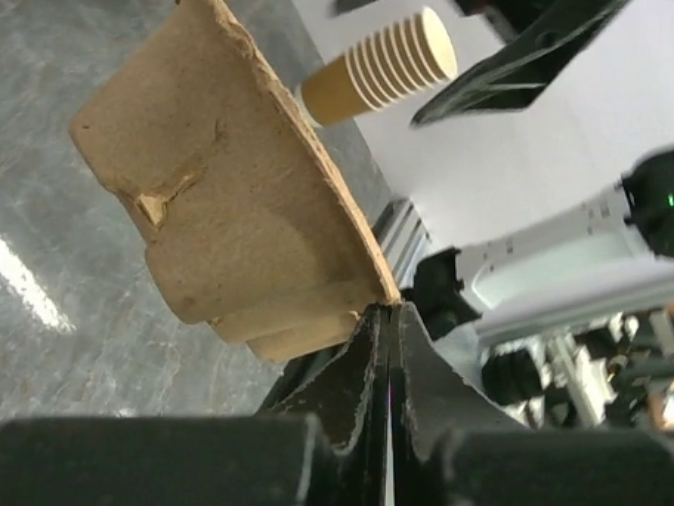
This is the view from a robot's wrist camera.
### is point <206, 145> behind point <320, 8> depth-wise
Reply YES or NO.
NO.

### Is the distance from the camera to point <485, 324> smaller than the distance from the camera to point <652, 90>? Reply YES or NO.
NO.

### depth from camera for point <79, 406>
Measure in inches. Tell me briefly.
From where the picture was taken, point <79, 406> is about 15.6 inches away.

### How far from the camera would you say point <608, 318> is (inches)? Tell me briefly.
Point <608, 318> is at a depth of 37.3 inches.

### Find the depth of point <481, 221>. Measure in inches. Tell me briefly.
From the viewpoint of this photo, point <481, 221> is 37.6 inches away.

